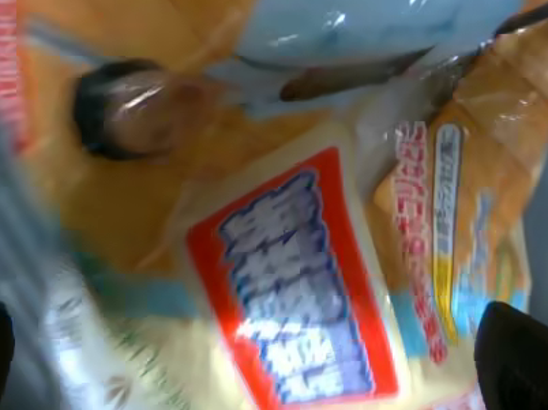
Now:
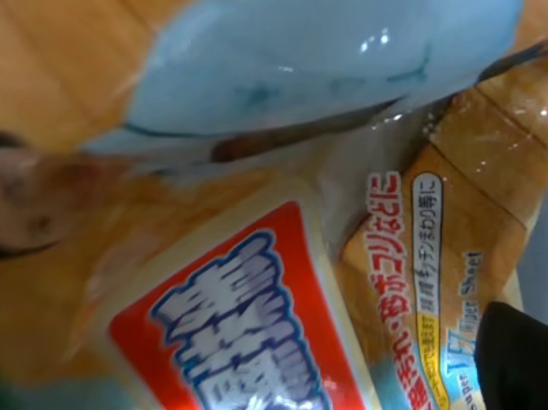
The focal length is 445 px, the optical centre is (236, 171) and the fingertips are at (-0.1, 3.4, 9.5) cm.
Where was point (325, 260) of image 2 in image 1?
[357, 201]
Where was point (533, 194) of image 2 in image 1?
[539, 145]
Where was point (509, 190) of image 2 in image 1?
[517, 140]
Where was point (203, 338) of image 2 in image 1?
[254, 260]
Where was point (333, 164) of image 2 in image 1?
[369, 114]
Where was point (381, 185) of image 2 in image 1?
[409, 134]
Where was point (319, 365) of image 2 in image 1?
[348, 294]
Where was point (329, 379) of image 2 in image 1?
[356, 306]
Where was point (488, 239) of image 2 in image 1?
[498, 184]
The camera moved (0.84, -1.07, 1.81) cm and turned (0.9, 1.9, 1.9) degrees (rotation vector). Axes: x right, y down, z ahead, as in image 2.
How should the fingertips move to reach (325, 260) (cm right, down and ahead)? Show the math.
In image 1: (357, 201)
Lens distortion: small
Corrected for the turn = (357, 201) rotated by (-0.9, -1.9, -1.9) degrees = (342, 204)
Parallax in y = 204 − 260 = -56 px
Pixels from centre = 204 − 171 = 33 px
Depth = (focal length × move down − pixels from centre × move ahead) ÷ parallax = (445 × (-1.07) − 33 × 1.81) ÷ (-56) = (-476.15 − 59.73) ÷ (-56) = -535.88 ÷ (-56) = 9.6 cm
Right of the camera = (x − centre x) × depth ÷ focal length = (325 − 236) × 9.6 ÷ 445 = 1.9 cm
Down from the camera = (y − centre y) × depth ÷ focal length = (260 − 171) × 9.6 ÷ 445 = 1.9 cm
Offset = (right, down, depth) − fingertips = (1.9, 1.9, 9.6) − (-0.1, 3.4, 9.5) = (2.0, -1.5, 0.1) cm
If I closed now, would that point be between the fingertips? maybe
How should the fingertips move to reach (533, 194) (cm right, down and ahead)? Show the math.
In image 1: (539, 145)
Lens distortion: small
Corrected for the turn = (539, 145) rotated by (-0.9, -1.9, -1.9) degrees = (517, 143)
Parallax in y = 143 − 194 = -51 px
Pixels from centre = 143 − 171 = -28 px
Depth = (focal length × move down − pixels from centre × move ahead) ÷ parallax = (445 × (-1.07) − (-28) × 1.81) ÷ (-51) = (-476.15 − (-50.68)) ÷ (-51) = -425.47 ÷ (-51) = 8.3 cm
Right of the camera = (x − centre x) × depth ÷ focal length = (533 − 236) × 8.3 ÷ 445 = 5.5 cm
Down from the camera = (y − centre y) × depth ÷ focal length = (194 − 171) × 8.3 ÷ 445 = 0.4 cm
Offset = (right, down, depth) − fingertips = (5.5, 0.4, 8.3) − (-0.1, 3.4, 9.5) = (5.6, -3.0, -1.2) cm
If I closed now, would that point be between the fingertips? no
